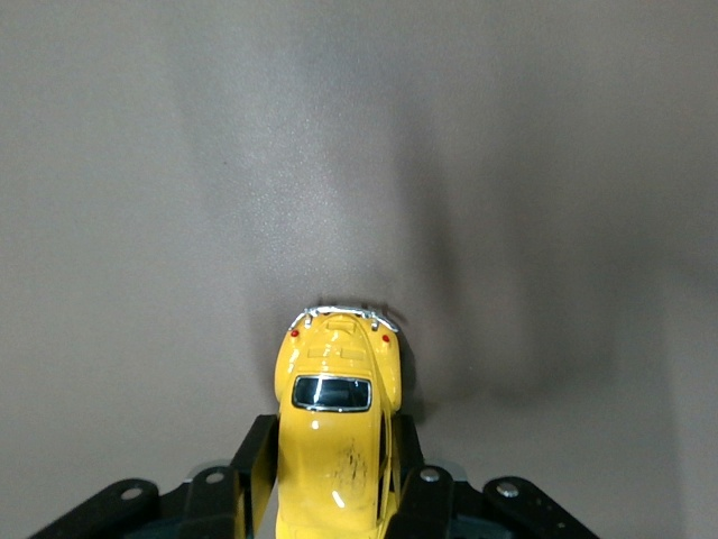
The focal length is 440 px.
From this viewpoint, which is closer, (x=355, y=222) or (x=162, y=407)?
(x=355, y=222)

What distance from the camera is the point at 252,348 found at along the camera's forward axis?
0.17 m

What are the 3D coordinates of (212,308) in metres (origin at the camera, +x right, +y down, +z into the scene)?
(-0.057, 0.013, 0.165)

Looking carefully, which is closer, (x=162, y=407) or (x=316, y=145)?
(x=316, y=145)

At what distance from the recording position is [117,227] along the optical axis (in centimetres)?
16.3

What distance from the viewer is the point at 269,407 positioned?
6.73 inches

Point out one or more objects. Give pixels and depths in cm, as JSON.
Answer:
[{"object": "car", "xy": [336, 432], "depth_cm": 13.7}]

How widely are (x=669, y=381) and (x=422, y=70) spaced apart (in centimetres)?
13.9

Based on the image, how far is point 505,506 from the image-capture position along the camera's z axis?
0.10 meters

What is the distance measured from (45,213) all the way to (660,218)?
221 millimetres

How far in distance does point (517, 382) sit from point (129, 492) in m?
0.13

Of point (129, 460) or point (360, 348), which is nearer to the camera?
point (360, 348)

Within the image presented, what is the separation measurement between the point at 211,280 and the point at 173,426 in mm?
65

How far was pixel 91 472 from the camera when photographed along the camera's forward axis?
185 mm

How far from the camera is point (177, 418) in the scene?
176 millimetres

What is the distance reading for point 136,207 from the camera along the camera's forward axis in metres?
0.16

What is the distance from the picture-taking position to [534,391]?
0.16 meters

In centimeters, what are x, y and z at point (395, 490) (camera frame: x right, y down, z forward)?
(1.1, 7.0, 14.1)
